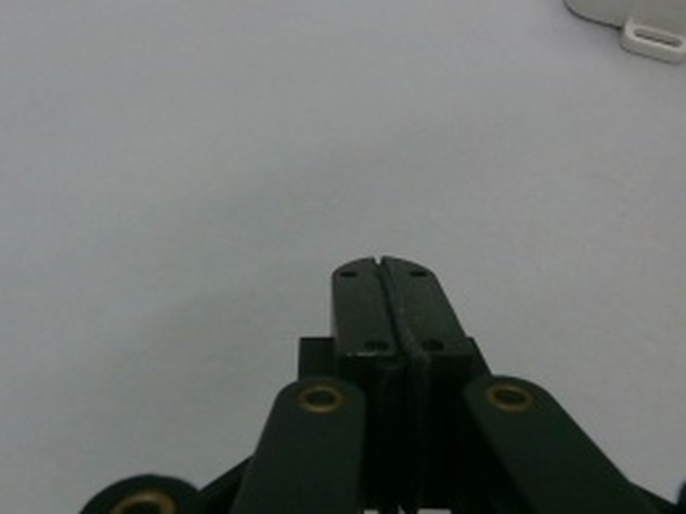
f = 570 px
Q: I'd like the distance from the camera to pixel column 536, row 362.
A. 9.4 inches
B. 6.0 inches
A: B
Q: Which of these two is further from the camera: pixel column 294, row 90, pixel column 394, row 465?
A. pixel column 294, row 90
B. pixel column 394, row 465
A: A
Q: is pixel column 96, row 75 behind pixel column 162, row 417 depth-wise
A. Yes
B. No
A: A
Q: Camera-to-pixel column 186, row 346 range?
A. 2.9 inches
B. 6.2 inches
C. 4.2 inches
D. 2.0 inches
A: B
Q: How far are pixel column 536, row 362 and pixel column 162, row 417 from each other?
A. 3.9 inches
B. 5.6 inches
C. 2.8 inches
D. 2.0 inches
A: A
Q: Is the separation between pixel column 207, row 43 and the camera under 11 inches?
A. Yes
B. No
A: A
